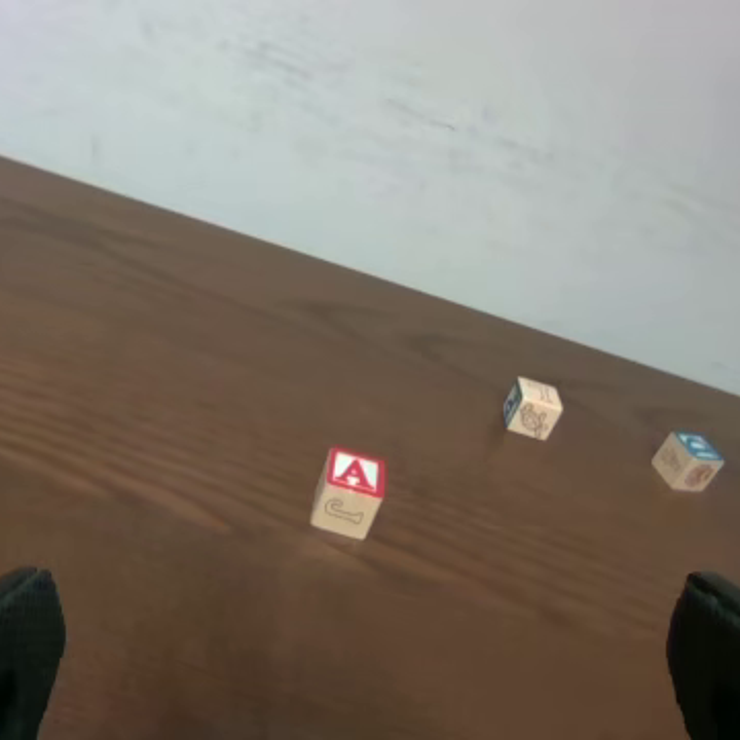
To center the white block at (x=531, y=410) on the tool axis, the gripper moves 11.6cm right and 15.4cm down.
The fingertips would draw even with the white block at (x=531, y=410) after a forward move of 32.9cm.
